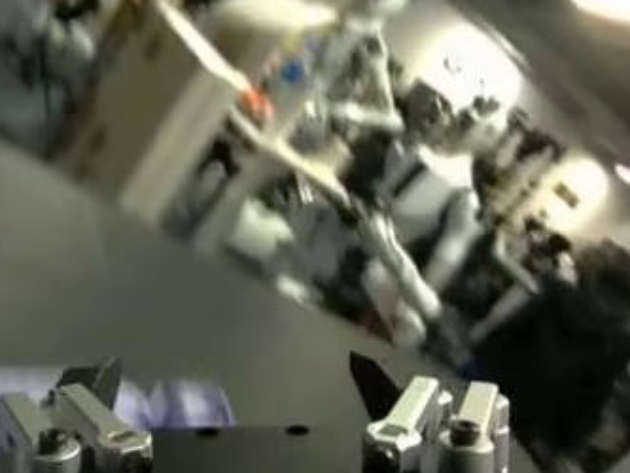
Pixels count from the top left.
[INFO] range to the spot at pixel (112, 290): 21.2 in
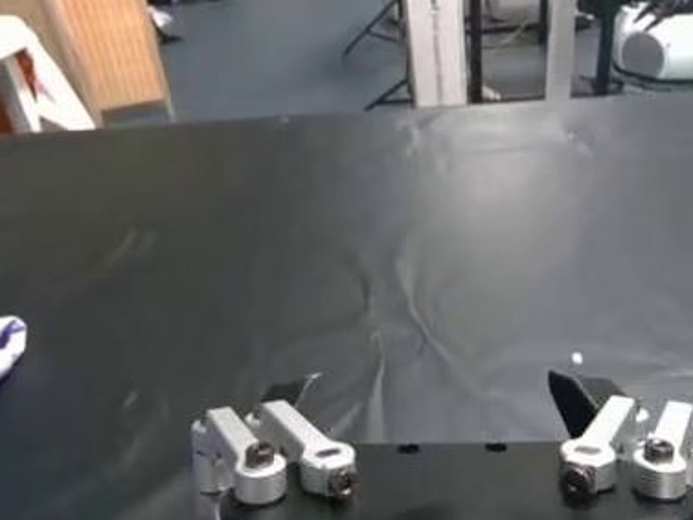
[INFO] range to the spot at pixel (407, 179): 19.9 in
